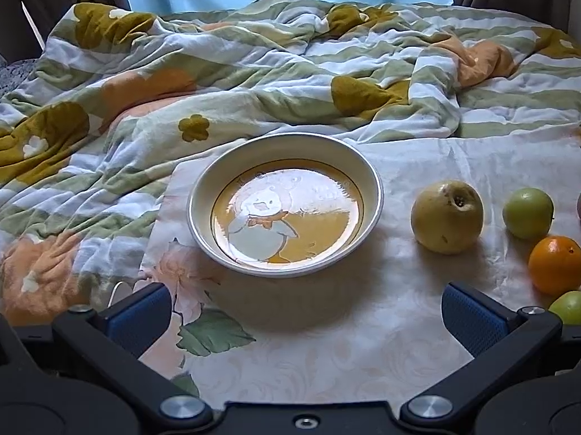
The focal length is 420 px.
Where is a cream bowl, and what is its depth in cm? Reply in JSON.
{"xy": [269, 151], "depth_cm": 48.3}
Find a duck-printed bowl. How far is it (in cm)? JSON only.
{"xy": [285, 204], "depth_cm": 44.1}
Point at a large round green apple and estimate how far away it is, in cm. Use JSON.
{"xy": [576, 309], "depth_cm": 27.8}
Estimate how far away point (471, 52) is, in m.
1.003
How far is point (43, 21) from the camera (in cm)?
131.7
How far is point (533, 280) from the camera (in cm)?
33.5
